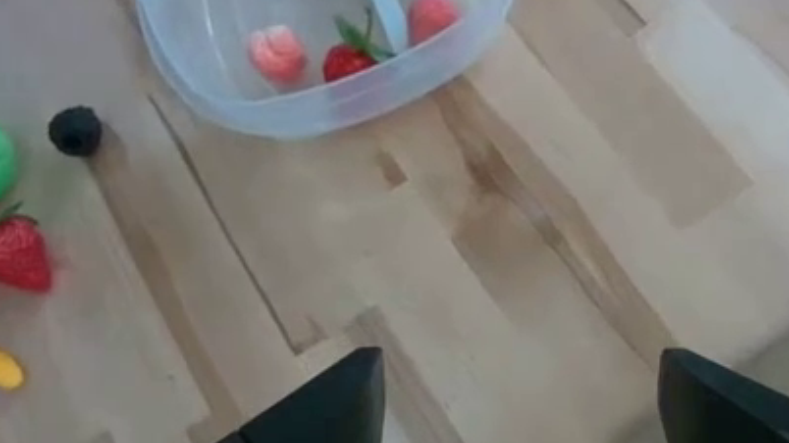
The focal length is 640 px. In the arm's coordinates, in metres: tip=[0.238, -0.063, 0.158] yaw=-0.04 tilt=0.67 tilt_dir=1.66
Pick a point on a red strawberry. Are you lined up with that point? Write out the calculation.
Red strawberry: pixel (2, 257)
Where the gripper would land if it went straight down: (542, 433)
Gap right in the image ≈ -0.240 m
Gap up in the image ≈ 0.074 m
Image right, in the arm's axes = (cos(yaw), sin(yaw)) = (cos(-0.04), sin(-0.04)) = (0.999, -0.040)
Image up, in the arm's axes = (-sin(yaw), cos(yaw)) = (0.040, 0.999)
Move = gap right * image right + gap up * image up = -0.240 * (0.999, -0.040) + 0.074 * (0.040, 0.999) = (-0.237, 0.084) m
New position = tip + move = (0.238, -0.063) + (-0.237, 0.084) = (0.001, 0.021) m
Distance to move = sqrt((-0.237)^2 + 0.084^2) = 0.251 m
Lined up (within 0.02 m)? 0.251 >= 0.02, so no
